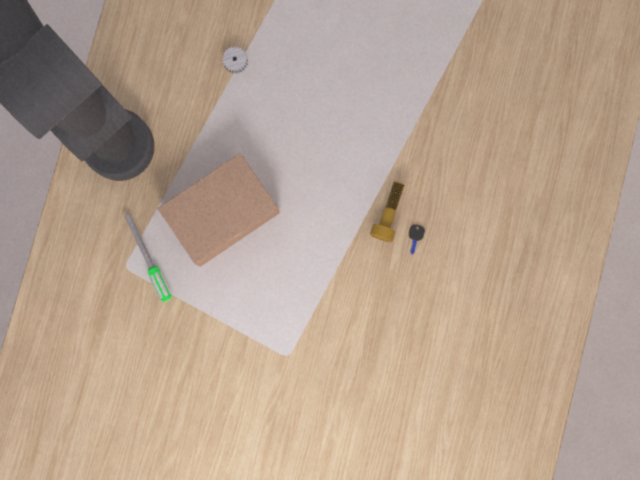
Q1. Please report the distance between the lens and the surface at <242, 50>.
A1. 46.1 in

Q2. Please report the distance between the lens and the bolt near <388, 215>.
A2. 45.0 in

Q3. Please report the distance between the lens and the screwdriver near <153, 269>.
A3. 45.0 in

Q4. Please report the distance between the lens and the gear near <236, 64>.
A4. 46.0 in

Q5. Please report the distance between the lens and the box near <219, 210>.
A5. 43.8 in

